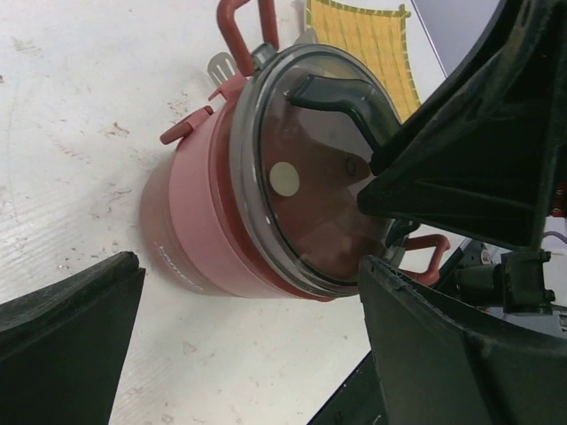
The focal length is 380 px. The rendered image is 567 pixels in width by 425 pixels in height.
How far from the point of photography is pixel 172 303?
0.340m

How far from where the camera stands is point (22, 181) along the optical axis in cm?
28.7

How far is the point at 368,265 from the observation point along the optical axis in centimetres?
13.5

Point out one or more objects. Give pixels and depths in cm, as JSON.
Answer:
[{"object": "lid", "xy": [312, 177], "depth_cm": 20.0}, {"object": "lunch box", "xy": [192, 230], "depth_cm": 23.1}]

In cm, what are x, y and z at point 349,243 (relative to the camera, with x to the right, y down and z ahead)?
(3.6, 1.7, 21.1)

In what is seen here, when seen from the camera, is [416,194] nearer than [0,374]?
No

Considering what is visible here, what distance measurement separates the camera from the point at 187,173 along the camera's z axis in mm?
230

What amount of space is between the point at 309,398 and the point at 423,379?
14.12 inches

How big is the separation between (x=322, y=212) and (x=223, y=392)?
240 mm

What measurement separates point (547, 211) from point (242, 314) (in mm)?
290

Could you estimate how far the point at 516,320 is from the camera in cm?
51.4

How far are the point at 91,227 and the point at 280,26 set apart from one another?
0.340 metres

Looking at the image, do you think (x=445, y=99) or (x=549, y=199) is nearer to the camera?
(x=549, y=199)

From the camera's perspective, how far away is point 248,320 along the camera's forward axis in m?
0.383

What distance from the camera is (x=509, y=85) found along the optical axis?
127 mm

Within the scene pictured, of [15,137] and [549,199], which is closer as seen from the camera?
[549,199]

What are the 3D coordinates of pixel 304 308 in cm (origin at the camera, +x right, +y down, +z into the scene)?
(2.3, 10.7, 42.7)

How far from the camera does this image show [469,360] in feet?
0.228
